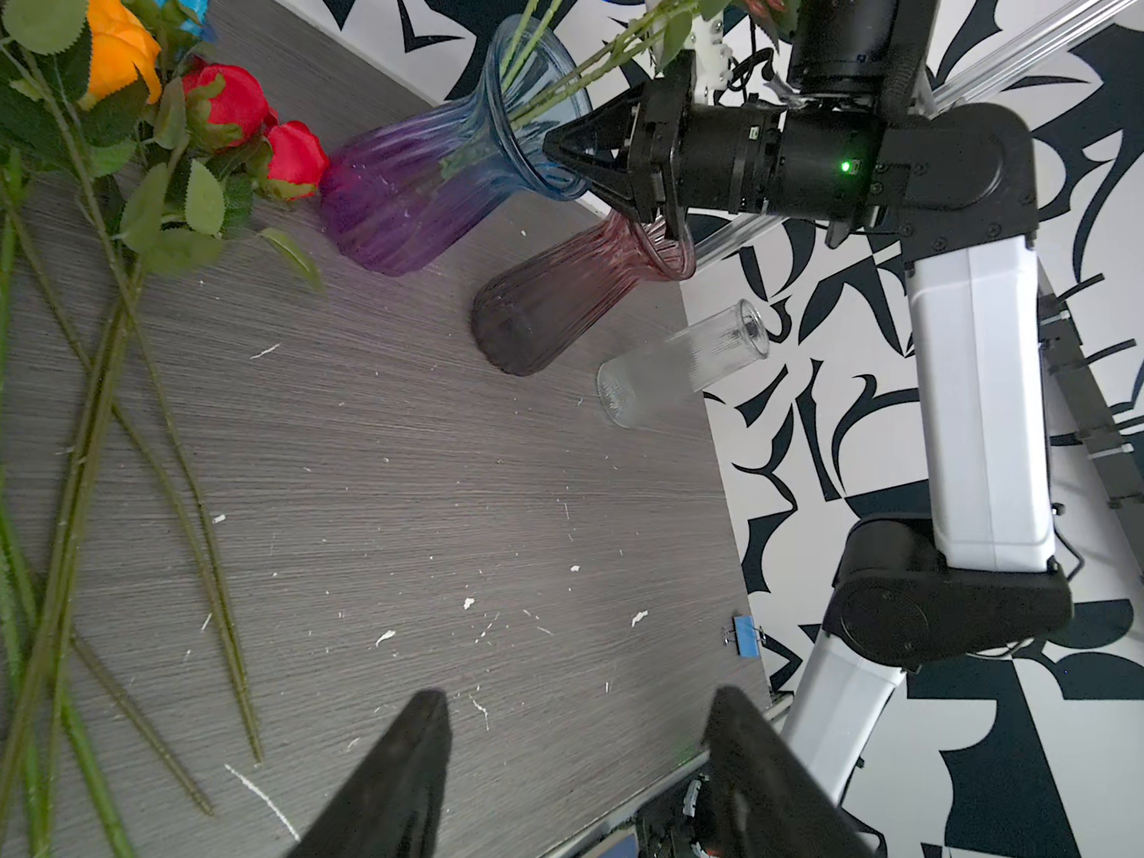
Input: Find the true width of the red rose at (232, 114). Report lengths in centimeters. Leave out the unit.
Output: 5.3
